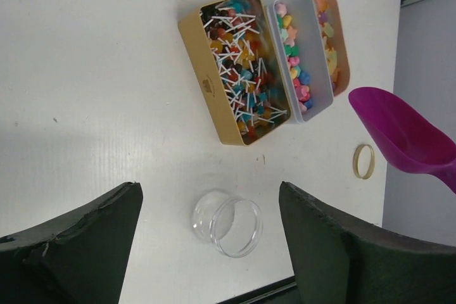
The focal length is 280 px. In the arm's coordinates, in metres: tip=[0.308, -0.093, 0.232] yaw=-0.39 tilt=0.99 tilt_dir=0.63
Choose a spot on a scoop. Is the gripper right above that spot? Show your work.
Scoop: pixel (419, 150)
Spot straight below the gripper: (95, 158)
Gap right in the picture ≈ 0.253 m
Gap up in the picture ≈ 0.013 m
Picture right, in the arm's axes = (cos(yaw), sin(yaw)) = (cos(-0.39), sin(-0.39)) = (0.925, -0.380)
Picture up, in the arm's axes = (-sin(yaw), cos(yaw)) = (0.380, 0.925)
Move = gap right · picture right + gap up · picture up = 0.253 · (0.925, -0.380) + 0.013 · (0.380, 0.925) = (0.239, -0.084) m
New position = tip + move = (0.308, -0.093) + (0.239, -0.084) = (0.547, -0.177) m
Length of the move = √(0.239² + (-0.084)²) = 0.253 m
Lined up (within 0.02 m)? 0.253 ≥ 0.02, so no
